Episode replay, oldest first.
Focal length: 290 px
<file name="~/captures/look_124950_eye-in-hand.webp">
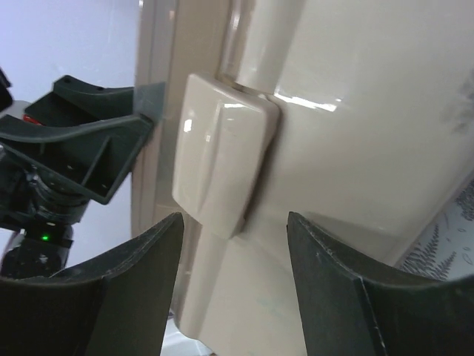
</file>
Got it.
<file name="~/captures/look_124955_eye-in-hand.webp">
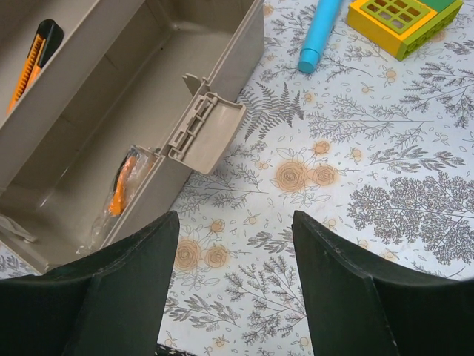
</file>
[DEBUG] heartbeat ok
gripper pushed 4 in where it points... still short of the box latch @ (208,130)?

Yes

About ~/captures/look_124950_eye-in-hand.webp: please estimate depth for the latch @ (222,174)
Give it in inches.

6.2

